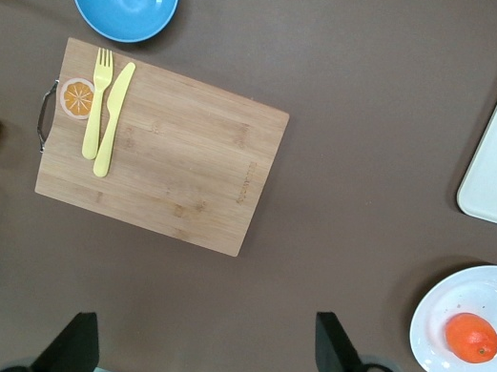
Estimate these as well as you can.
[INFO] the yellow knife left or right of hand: left
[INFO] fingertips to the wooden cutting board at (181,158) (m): 0.404
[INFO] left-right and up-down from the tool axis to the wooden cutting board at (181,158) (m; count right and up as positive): (-0.064, +0.060)
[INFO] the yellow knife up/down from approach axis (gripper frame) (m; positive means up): +0.117
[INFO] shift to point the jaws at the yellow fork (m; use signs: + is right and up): (-0.182, +0.140)
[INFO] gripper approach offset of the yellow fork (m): 0.375
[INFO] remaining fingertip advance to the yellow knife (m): 0.382
